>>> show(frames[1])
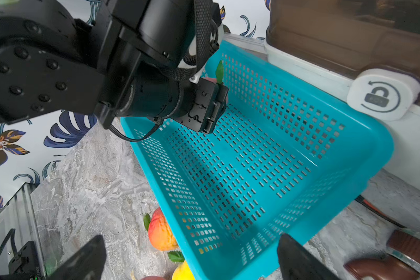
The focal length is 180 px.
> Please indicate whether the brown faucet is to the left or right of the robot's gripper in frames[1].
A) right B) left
A
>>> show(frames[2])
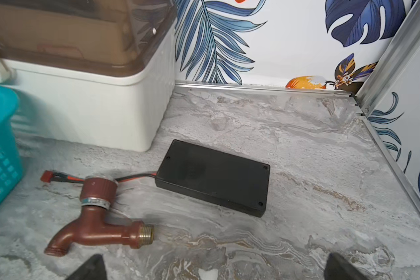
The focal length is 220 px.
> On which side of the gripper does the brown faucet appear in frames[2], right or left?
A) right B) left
B
